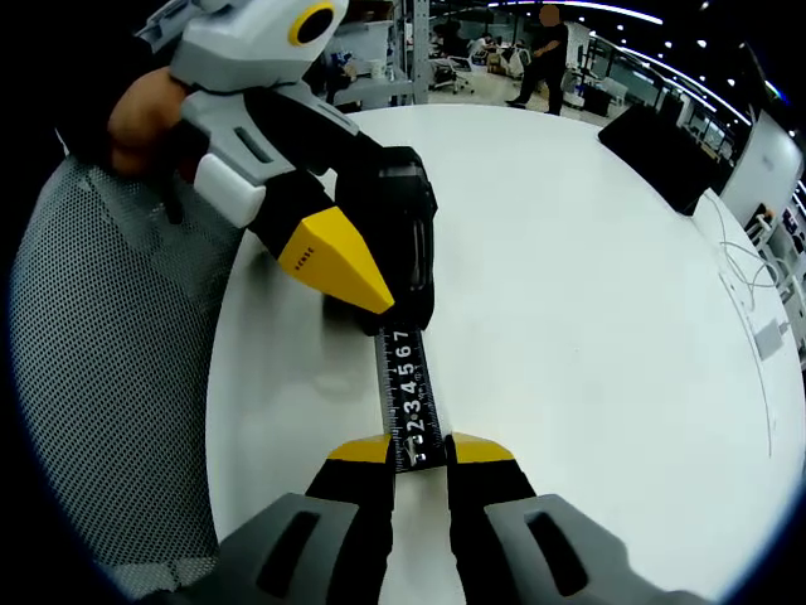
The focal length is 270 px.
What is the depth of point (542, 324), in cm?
15.6
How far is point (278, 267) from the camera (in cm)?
18.7
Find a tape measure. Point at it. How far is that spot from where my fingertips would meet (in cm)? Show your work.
Where the fingertips would meet: at (420, 432), depth ~ 12.5 cm
Tape measure: at (407, 396), depth ~ 11.9 cm
Forward = object depth - fingertip depth = 11.9 - 12.5 = -0.6 cm
Right of the fingertips ~ -0.6 cm
Down from the fingertips ~ -2.2 cm
Straight-line distance = sqrt(forward**2 + right**2 + down**2) = sqrt((-0.6)**2 + (-0.6)**2 + (-2.2)**2) = 2.4 cm
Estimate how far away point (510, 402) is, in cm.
13.3
